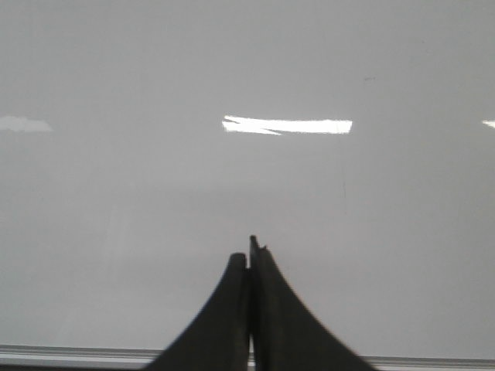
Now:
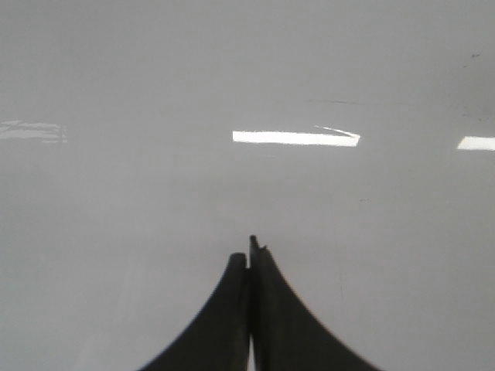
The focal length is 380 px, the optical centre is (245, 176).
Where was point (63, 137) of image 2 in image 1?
[14, 14]
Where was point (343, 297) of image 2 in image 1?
[346, 195]
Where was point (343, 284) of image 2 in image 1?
[346, 181]
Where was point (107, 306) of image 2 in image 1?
[71, 216]
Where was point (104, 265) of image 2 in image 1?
[65, 167]
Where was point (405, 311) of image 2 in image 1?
[419, 210]
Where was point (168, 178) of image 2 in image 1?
[139, 60]
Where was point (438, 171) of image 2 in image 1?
[455, 42]
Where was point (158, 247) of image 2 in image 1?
[130, 144]
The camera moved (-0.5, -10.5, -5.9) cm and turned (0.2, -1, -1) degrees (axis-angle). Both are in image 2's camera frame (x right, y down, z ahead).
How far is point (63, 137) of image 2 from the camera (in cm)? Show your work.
Match in image 1: (14, 14)
Lens distortion: small
With the camera's turn undone = (14, 14) rotated by (-0.2, 1, 1) degrees = (26, 13)
Shift in y = 13 - 137 = -124 px
Pixels from centre = 13 - 176 = -163 px
Depth = (focal length * move down - pixels from centre * move ahead) / shift = (380 * (-10.5) - (-163) * (-5.9)) / (-124) = (-3990 - 961.7) / (-124) = -4951.7 / (-124) = 39.9 cm
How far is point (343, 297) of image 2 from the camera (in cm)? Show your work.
Match in image 1: (346, 195)
Lens distortion: small
With the camera's turn undone = (346, 195) rotated by (-0.2, 1, 1) degrees = (353, 198)
Shift in y = 198 - 297 = -99 px
Pixels from centre = 198 - 176 = 22 px
Depth = (focal length * move down - pixels from centre * move ahead) / shift = (380 * (-10.5) - 22 * (-5.9)) / (-99) = (-3990 - (-129.8)) / (-99) = -3860.2 / (-99) = 39.0 cm
